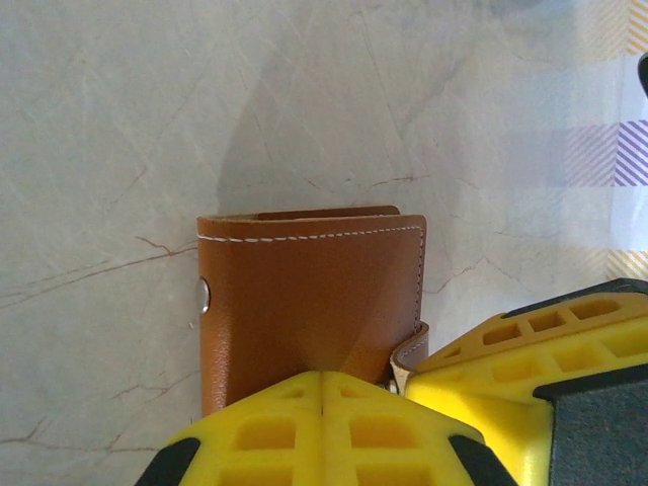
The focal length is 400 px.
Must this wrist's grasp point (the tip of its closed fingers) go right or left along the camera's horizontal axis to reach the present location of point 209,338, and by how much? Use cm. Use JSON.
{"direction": "left", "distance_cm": 2.3}

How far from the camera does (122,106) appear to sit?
0.242 feet

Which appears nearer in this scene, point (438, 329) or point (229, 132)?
point (229, 132)

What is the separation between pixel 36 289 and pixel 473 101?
182 millimetres

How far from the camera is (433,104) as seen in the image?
157 mm

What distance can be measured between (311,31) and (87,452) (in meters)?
0.11

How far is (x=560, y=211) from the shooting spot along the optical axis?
1.027ft

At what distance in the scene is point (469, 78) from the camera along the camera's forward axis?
0.582ft

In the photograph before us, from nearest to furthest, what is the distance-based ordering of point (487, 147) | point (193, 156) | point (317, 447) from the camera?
point (317, 447) < point (193, 156) < point (487, 147)

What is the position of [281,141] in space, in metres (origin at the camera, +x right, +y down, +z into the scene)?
(-0.009, -0.026, 0.102)

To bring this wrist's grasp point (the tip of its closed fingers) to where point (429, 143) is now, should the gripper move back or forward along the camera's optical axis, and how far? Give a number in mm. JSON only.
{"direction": "forward", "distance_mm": 64}

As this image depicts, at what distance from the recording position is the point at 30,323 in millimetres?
66

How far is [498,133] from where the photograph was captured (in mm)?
207

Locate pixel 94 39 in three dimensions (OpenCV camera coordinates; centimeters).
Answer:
(-4.0, -3.6, 7.0)

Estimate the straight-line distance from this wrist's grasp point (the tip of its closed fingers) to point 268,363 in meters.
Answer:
0.02

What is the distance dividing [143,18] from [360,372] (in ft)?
0.31

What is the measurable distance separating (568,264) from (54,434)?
15.18 inches

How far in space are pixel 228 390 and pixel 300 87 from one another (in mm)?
77

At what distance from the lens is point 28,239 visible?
0.07 meters

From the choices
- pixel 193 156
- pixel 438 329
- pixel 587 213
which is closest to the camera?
pixel 193 156

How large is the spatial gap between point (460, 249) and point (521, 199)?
0.09 metres

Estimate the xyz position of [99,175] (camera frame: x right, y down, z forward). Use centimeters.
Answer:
(-4.0, -1.3, 7.2)

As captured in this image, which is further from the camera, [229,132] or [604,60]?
[604,60]

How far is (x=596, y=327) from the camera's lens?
94mm

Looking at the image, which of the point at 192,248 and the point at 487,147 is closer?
the point at 192,248

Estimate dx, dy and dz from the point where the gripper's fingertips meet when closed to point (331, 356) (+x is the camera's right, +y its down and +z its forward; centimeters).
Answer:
(0.2, -0.8, 0.4)

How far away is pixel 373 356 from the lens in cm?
10.8
